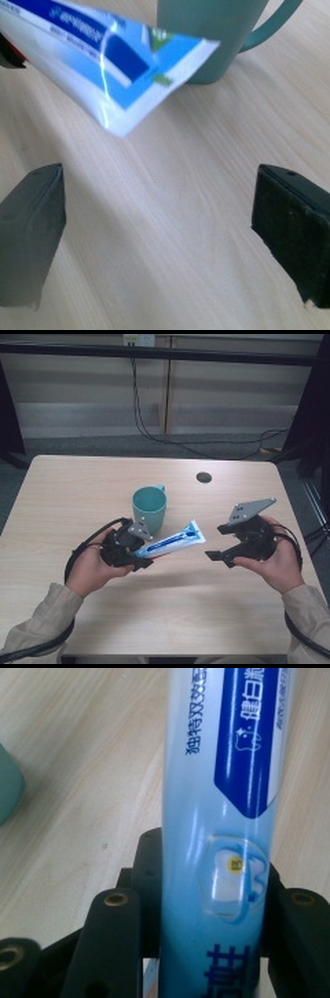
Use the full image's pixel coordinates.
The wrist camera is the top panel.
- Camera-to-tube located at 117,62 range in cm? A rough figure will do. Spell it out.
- Eleven centimetres
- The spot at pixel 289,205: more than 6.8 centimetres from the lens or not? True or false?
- True
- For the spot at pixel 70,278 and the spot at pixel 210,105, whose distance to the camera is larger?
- The spot at pixel 210,105
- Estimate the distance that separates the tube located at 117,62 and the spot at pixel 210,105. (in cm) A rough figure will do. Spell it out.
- Eighteen centimetres
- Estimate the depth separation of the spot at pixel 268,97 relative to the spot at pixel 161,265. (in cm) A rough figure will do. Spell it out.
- Eight centimetres
